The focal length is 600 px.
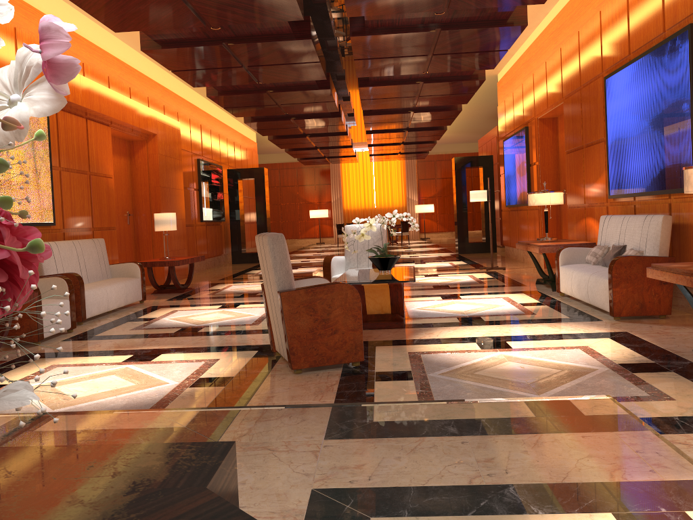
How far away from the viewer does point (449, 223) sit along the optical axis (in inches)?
1059

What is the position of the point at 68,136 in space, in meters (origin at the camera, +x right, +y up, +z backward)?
(-3.72, 1.33, -8.00)

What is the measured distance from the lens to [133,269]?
27.1ft

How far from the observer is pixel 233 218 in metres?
15.7

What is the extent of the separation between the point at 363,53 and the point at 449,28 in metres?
1.32

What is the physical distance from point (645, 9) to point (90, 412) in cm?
674

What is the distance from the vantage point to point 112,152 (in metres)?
10.2

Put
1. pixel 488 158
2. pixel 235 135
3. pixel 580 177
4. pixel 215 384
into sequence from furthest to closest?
1. pixel 235 135
2. pixel 488 158
3. pixel 580 177
4. pixel 215 384

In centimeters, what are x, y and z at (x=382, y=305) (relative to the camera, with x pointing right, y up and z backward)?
(33, -65, -564)

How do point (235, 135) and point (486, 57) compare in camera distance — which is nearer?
point (486, 57)

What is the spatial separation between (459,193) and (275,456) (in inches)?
591

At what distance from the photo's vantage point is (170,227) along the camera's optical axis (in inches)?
371

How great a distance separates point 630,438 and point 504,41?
26.0 ft

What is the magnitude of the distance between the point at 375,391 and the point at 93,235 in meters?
6.38

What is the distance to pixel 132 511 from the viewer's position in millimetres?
615

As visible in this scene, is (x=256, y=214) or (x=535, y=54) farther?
(x=256, y=214)

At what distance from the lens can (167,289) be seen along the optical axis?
966 centimetres

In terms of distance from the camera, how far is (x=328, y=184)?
27200 mm

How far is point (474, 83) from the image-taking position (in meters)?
10.4

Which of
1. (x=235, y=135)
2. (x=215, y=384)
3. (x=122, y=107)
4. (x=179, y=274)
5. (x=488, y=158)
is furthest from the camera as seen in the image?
(x=235, y=135)

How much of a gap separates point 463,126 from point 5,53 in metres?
17.1

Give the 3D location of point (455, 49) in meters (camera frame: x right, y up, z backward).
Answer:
(1.49, 2.55, -8.21)

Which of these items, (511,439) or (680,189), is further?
(680,189)
